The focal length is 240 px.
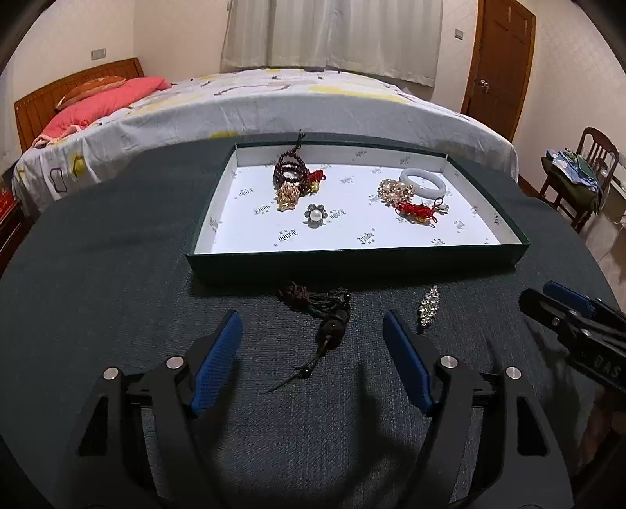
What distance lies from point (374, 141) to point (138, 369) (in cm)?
51.6

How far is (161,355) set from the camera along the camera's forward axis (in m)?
0.129

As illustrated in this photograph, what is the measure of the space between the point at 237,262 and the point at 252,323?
0.042 metres

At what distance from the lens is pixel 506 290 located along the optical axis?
7.18 inches

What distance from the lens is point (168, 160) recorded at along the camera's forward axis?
361 mm

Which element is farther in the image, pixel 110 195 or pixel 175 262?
pixel 110 195

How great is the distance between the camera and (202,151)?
15.26 inches

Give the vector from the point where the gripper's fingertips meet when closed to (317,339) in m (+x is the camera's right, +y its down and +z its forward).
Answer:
(0.003, 0.021, 0.019)

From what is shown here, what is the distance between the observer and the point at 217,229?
0.709 feet

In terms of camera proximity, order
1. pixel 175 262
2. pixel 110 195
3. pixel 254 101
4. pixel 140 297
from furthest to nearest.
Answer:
1. pixel 254 101
2. pixel 110 195
3. pixel 175 262
4. pixel 140 297

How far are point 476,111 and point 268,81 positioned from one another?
1.980 meters

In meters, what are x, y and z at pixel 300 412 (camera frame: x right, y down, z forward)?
(-0.007, 0.091, 0.116)

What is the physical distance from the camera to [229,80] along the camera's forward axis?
2.861 feet

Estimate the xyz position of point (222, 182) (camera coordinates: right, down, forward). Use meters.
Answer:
(-0.098, -0.076, 0.239)

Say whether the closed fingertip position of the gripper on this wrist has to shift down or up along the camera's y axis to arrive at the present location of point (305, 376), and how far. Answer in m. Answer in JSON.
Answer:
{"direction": "down", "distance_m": 0.038}

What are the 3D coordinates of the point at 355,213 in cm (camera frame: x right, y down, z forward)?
(4.4, -4.1, 24.6)

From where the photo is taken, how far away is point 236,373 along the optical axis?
129 millimetres

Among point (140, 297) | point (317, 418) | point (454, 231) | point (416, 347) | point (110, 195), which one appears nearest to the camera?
point (416, 347)

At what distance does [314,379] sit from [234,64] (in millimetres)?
1991

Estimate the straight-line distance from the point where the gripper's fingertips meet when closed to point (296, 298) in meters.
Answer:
0.032

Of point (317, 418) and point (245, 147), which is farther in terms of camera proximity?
point (245, 147)

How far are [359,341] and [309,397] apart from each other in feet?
0.164

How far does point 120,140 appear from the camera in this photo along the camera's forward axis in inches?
17.62

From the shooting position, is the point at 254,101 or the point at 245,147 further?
the point at 254,101

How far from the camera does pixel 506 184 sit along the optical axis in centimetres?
40.2

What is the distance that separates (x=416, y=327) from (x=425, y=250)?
0.056 meters

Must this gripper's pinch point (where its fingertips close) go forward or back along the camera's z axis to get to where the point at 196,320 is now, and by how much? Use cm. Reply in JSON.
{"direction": "forward", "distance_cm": 2.0}
